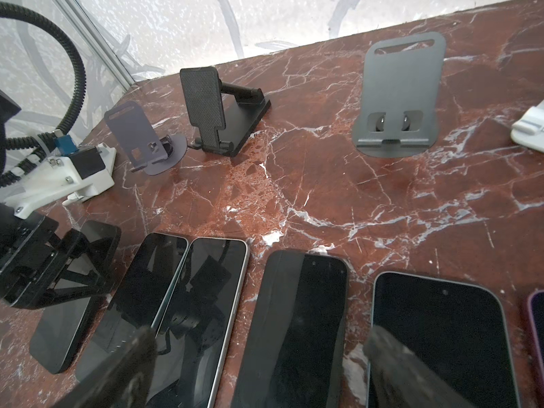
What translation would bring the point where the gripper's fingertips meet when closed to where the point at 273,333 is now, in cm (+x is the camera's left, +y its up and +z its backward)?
(-0.7, -4.5, -8.8)

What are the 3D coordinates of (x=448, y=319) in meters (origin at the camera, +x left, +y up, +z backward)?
(-0.113, -0.069, -0.154)

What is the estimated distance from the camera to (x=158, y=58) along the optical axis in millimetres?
595

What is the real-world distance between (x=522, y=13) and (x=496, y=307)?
1.167ft

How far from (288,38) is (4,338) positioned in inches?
24.85

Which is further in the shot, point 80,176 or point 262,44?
point 262,44

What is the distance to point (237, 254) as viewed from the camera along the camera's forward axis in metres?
0.227

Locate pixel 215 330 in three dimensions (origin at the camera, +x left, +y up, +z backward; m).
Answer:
(0.049, -0.102, -0.194)

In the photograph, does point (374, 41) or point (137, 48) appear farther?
point (137, 48)

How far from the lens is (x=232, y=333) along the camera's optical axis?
0.643ft

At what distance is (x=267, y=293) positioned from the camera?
0.656ft

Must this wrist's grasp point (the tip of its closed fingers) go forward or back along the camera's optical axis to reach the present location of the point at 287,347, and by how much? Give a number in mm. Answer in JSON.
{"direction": "forward", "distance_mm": 80}

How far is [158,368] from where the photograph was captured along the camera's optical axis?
191 millimetres

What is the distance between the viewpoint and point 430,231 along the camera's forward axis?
196mm

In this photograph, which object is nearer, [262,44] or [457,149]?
[457,149]

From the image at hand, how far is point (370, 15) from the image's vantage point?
1.338ft

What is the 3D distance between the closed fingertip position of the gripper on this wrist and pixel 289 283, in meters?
0.108

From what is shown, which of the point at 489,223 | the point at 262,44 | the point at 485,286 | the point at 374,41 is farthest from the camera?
the point at 262,44

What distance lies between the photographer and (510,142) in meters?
0.218

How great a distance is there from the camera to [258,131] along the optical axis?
33.6 centimetres

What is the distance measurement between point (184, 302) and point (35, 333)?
20.2 centimetres

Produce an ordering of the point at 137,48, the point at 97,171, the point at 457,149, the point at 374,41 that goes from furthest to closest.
the point at 137,48
the point at 374,41
the point at 97,171
the point at 457,149

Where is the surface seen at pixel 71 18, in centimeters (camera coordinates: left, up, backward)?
(49.1, 42.6, -53.5)

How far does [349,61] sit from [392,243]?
28.7 centimetres

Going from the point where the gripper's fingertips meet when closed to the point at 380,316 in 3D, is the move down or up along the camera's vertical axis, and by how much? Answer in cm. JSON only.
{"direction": "down", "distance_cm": 2.3}

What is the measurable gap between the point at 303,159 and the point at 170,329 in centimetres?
21.8

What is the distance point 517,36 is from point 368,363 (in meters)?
0.377
